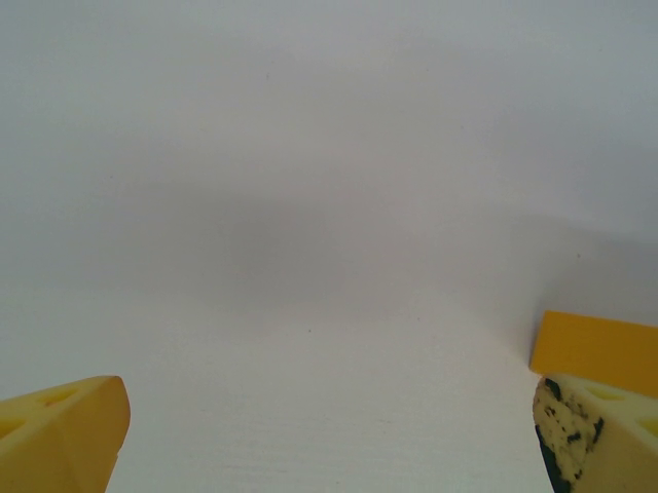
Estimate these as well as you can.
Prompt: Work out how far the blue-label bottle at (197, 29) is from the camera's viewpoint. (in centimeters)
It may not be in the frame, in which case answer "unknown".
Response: unknown

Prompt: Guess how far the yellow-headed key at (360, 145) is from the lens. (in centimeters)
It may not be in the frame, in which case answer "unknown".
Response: unknown

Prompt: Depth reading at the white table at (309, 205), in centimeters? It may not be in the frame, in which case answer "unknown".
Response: 27.1

